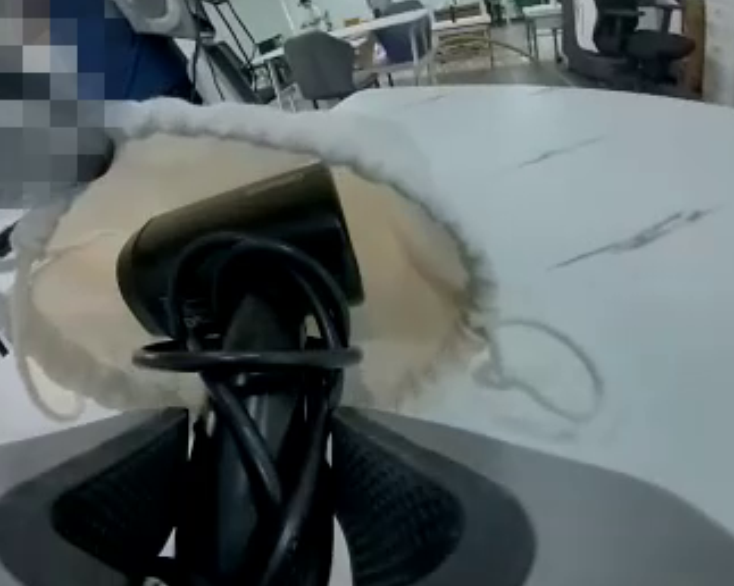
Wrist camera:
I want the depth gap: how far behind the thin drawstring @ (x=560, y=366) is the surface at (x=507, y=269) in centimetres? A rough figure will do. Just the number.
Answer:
5
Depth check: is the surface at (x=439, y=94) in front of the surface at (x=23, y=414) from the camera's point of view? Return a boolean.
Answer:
false
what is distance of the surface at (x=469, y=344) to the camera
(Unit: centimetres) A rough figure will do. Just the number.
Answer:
19
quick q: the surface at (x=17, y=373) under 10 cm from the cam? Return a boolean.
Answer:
false
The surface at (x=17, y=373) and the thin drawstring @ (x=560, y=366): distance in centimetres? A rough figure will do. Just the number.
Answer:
40
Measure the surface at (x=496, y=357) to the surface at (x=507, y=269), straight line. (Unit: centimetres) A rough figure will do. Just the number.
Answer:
6
